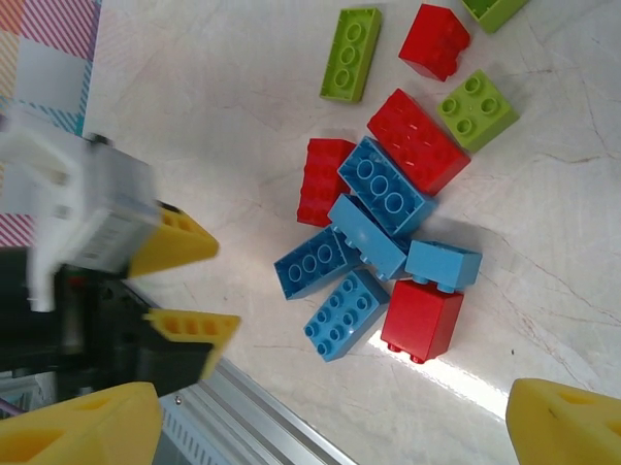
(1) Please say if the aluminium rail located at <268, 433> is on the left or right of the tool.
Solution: left
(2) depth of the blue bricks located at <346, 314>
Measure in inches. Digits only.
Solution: 10.8
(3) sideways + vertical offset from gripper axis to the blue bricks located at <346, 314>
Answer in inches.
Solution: right by 0.5 and down by 3.5
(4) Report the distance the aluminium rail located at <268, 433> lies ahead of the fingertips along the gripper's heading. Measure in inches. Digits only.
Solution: 6.9
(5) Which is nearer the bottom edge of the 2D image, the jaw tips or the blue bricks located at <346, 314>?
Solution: the jaw tips
